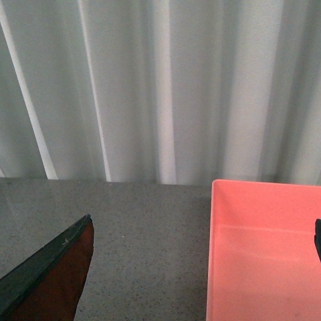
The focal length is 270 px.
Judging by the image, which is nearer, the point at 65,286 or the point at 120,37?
the point at 65,286

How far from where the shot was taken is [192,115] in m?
0.58

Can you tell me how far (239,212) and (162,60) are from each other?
0.33 metres

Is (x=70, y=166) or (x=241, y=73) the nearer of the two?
(x=241, y=73)

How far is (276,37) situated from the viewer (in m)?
0.47

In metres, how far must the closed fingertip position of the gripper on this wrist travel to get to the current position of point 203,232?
0.43

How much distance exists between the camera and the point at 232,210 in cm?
49.8

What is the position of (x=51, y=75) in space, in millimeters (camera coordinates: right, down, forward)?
(-234, -183, 591)

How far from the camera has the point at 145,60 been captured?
1.834ft

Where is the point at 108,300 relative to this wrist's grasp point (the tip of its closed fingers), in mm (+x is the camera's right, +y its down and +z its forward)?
(-92, 186, 299)

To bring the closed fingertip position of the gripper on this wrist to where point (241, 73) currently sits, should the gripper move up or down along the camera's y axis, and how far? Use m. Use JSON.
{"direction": "up", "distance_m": 0.197}

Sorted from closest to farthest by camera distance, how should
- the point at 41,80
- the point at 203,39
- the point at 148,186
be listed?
the point at 203,39 → the point at 41,80 → the point at 148,186

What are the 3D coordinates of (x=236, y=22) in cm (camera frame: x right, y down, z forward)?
(14.1, -25.5, 48.3)

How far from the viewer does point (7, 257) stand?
48.8 cm

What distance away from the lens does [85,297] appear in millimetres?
405

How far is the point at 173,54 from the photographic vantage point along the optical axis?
0.51 meters

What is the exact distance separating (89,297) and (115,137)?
34.5 cm

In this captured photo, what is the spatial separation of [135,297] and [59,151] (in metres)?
0.42

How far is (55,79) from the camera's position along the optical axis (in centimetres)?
59.5

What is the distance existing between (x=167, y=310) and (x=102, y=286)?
0.11 metres

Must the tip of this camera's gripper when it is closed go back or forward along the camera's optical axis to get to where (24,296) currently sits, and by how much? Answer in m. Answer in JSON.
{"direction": "back", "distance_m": 0.034}

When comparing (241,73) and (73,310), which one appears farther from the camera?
(241,73)

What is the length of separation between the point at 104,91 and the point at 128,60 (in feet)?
0.27

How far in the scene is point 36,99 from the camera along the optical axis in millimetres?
601

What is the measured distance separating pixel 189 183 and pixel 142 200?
13.5 centimetres

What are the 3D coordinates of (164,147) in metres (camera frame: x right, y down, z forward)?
(0.011, -0.032, 0.621)

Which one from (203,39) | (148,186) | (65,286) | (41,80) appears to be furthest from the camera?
(148,186)
